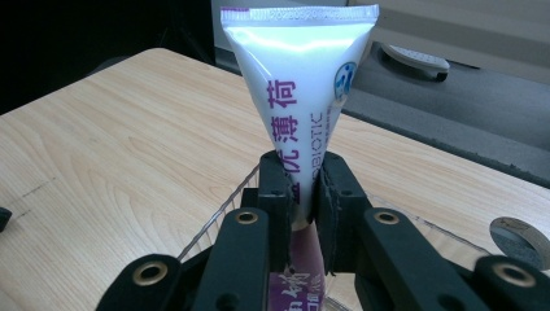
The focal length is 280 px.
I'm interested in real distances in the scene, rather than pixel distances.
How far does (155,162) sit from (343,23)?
267 millimetres

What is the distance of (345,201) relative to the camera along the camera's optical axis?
2.98 inches

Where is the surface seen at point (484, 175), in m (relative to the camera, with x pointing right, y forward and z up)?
(0.225, 0.299, -0.022)

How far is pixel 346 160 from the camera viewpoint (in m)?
0.310

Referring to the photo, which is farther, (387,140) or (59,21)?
(59,21)

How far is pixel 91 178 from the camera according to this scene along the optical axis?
0.279m

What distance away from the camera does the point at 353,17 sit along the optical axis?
2.97 inches

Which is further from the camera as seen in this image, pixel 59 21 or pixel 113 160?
pixel 59 21

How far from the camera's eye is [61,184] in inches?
10.70

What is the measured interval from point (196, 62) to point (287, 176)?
0.416 meters

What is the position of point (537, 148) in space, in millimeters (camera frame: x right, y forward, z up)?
(1120, 1192, 29)

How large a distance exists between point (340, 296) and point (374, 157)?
6.30 inches

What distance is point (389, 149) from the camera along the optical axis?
1.059ft

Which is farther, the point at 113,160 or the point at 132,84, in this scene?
the point at 132,84

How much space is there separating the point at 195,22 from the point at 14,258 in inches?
49.21

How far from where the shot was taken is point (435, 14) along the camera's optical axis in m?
1.019

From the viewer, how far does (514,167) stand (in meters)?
1.107

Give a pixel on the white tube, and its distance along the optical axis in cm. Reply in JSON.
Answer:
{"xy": [298, 97], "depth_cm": 8.0}
